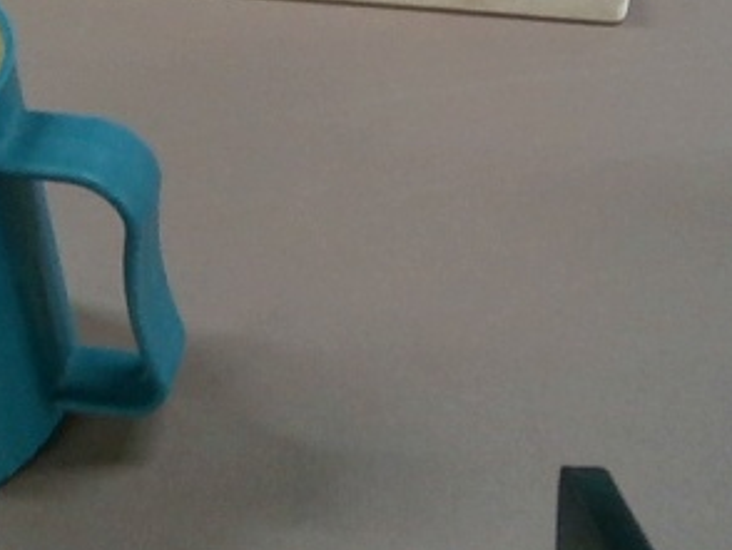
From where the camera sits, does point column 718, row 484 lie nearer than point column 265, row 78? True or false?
true

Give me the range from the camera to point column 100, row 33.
The depth is 35.4 cm.

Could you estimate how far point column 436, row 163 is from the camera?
The camera is 30.6 cm from point column 436, row 163.

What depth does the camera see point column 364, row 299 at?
That's 26.5 cm.

